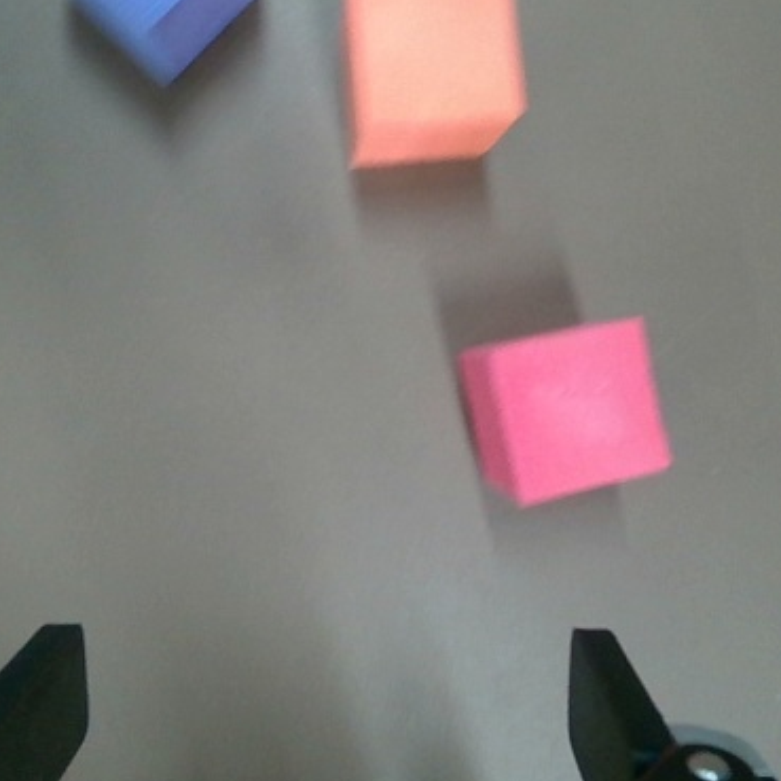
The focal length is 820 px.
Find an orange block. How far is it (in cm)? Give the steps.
Position in the image: (430, 22)
Edge pixels: (347, 64), (519, 53)
Span in the image = √((519 - 347)² + (64 - 53)²) = 172 px
True span ≈ 6.5 cm
Depth = focal length · true span / span in the image = 820 · 6.5 / 172 = 31.0 cm
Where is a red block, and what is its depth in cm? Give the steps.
Position in the image: (564, 403)
Edge pixels: (548, 332), (581, 490)
Span in the image = √((581 - 548)² + (490 - 332)²) = 161 px
True span ≈ 6.2 cm
Depth = focal length · true span / span in the image = 820 · 6.2 / 161 = 31.6 cm
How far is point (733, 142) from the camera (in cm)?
38.2
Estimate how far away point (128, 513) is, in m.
0.36
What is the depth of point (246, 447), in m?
0.36
